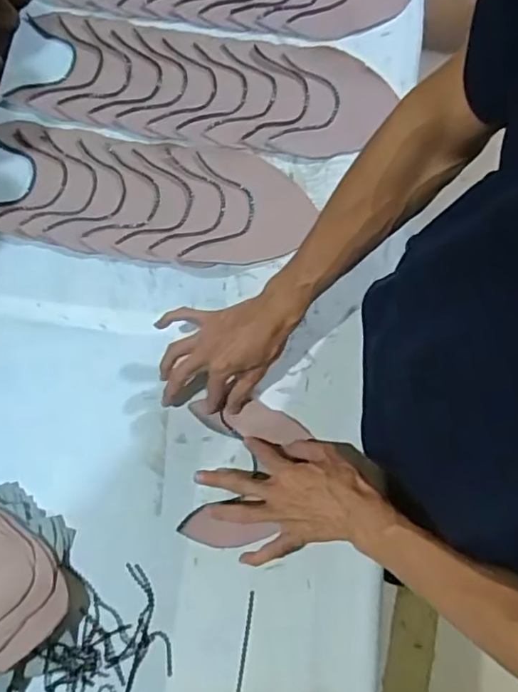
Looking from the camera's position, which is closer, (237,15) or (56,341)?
(56,341)

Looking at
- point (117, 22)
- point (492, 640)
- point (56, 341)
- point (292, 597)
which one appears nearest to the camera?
point (492, 640)

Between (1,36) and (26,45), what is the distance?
1.73 inches

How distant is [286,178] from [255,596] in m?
0.507

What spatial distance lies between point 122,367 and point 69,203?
232 mm

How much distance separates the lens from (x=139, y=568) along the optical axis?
0.630 m

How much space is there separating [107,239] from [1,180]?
17.3cm

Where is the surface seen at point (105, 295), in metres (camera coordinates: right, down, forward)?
(-0.193, -0.064, 0.702)

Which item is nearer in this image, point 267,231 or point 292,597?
point 292,597

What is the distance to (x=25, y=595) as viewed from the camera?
59.5 cm

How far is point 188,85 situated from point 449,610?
69.0 centimetres

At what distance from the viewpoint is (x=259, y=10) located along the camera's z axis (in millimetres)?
778

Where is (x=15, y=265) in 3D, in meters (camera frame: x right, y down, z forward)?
(-0.312, -0.103, 0.711)

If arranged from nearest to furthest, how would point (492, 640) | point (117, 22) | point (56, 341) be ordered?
point (492, 640), point (56, 341), point (117, 22)

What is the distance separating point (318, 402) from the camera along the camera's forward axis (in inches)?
26.19

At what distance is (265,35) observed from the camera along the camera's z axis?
77.0cm

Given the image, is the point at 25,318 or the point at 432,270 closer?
the point at 432,270

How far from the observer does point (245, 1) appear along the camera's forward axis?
78.2 centimetres

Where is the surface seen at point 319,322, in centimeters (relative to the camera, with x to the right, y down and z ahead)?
(7.3, -2.8, 68.4)

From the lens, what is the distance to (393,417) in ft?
1.615

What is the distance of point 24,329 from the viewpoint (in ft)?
2.292

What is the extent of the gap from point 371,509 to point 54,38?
757mm

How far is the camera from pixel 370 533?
0.509 metres
